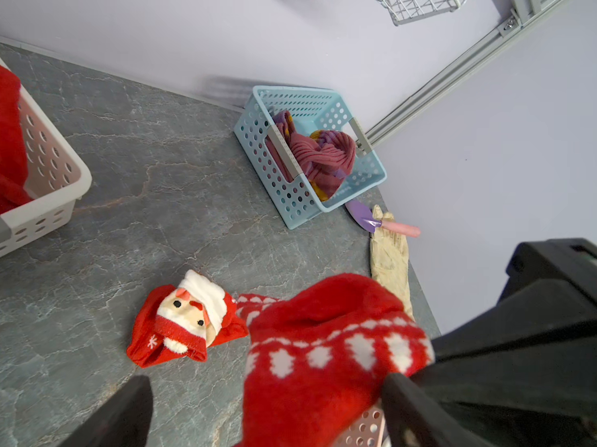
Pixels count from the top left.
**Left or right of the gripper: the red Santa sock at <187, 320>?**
Left!

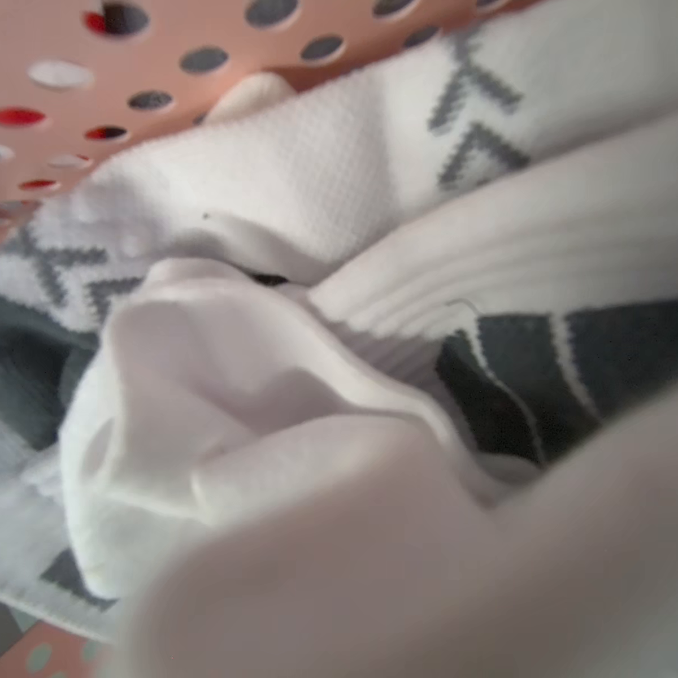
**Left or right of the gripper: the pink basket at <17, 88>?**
Left!

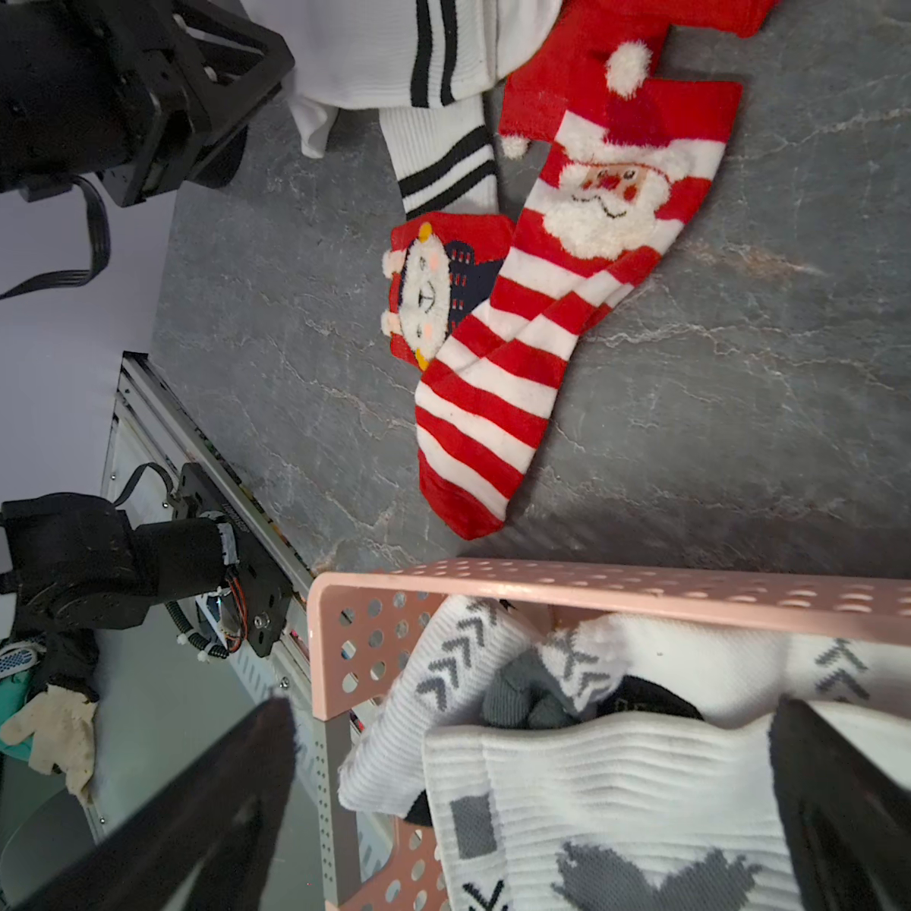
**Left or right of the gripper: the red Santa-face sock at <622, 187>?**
Right!

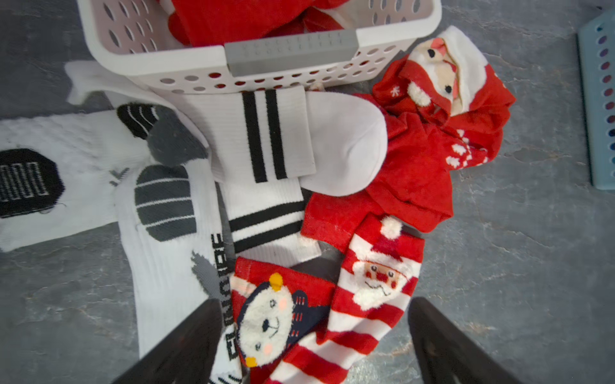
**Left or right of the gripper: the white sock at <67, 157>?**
Left!

